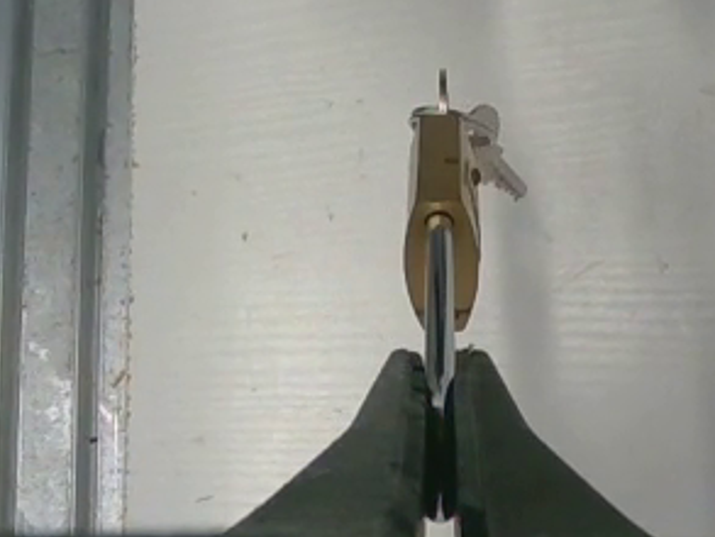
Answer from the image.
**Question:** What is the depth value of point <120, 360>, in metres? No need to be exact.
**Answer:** 0.32

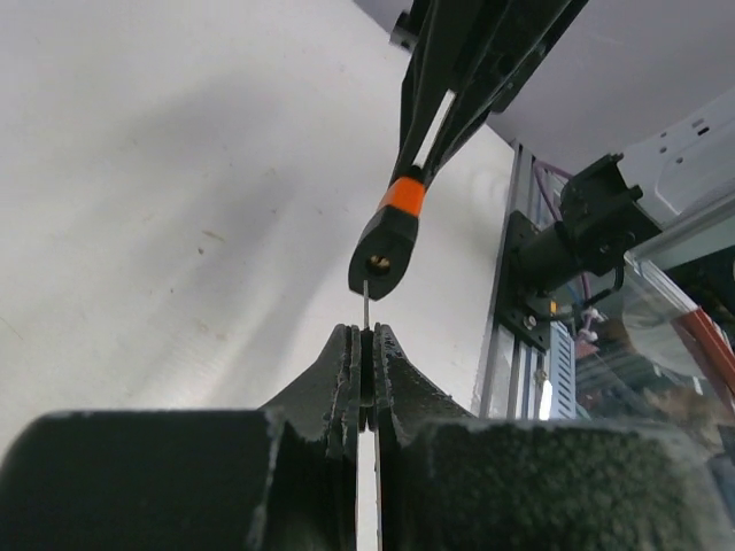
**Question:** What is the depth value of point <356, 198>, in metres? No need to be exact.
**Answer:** 0.41

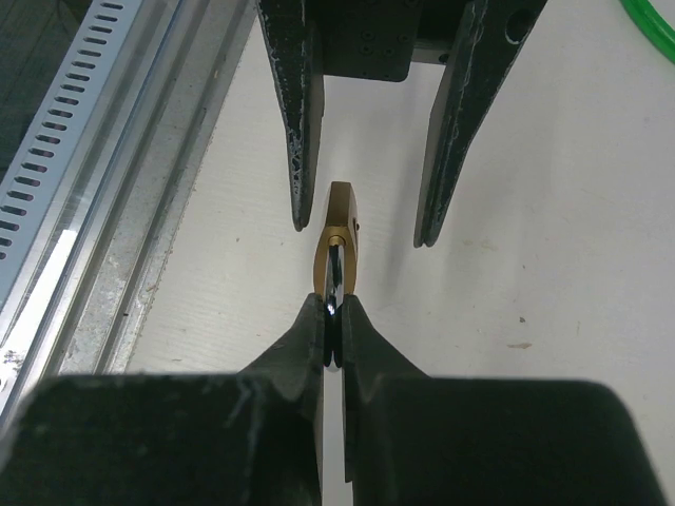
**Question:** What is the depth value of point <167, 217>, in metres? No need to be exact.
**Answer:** 0.28

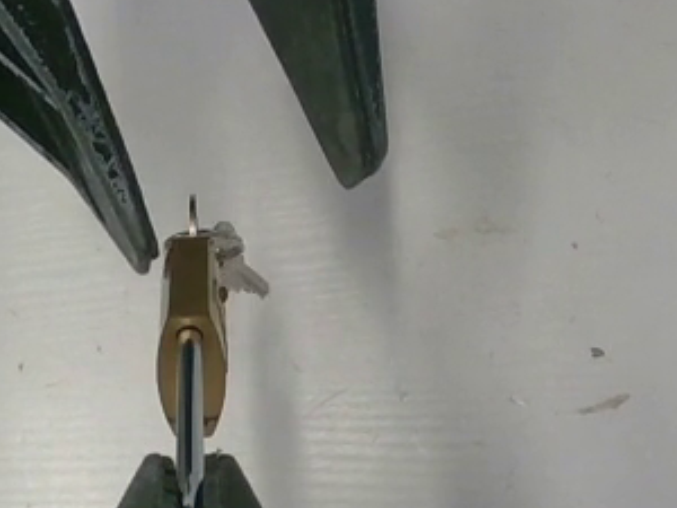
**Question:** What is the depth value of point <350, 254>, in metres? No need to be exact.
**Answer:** 0.30

